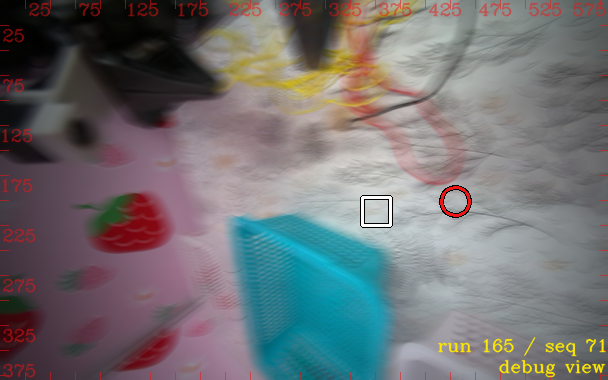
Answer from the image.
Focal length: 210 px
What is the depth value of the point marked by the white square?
11.7 inches
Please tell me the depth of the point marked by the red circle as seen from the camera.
9.2 inches
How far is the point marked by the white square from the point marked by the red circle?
3.7 inches
